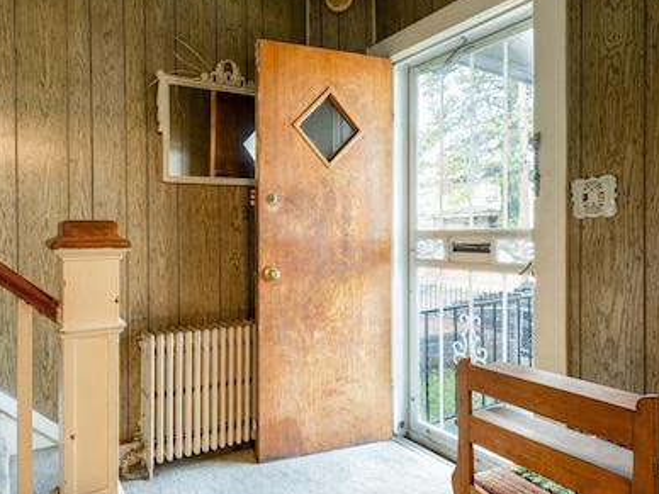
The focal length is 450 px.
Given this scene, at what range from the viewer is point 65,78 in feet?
6.40

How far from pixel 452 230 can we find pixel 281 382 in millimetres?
1131

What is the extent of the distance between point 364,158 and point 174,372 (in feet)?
4.78

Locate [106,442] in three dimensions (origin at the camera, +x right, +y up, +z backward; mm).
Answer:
(-589, -515, -1093)

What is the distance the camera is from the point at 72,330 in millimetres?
1037

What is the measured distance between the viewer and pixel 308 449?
7.46ft

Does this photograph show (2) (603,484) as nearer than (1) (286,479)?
Yes

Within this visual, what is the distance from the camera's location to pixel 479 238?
223 cm

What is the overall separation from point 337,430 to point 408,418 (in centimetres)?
46

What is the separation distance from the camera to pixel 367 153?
247 centimetres

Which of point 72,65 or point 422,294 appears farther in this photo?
point 422,294

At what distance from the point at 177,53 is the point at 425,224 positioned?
157cm

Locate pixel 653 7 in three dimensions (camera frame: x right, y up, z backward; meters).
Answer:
(1.01, 0.76, -1.66)

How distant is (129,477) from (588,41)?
2.56m

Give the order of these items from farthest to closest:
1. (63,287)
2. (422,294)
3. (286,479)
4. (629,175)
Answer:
(422,294), (286,479), (629,175), (63,287)

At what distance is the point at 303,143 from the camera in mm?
2283

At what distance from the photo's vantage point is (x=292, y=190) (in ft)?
7.39

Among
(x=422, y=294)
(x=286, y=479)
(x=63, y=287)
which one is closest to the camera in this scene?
(x=63, y=287)

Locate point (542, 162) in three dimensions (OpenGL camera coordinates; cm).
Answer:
(80, 32, -191)

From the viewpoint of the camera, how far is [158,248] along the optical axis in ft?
7.16

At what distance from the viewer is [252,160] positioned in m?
2.44

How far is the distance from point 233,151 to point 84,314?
1.52 metres
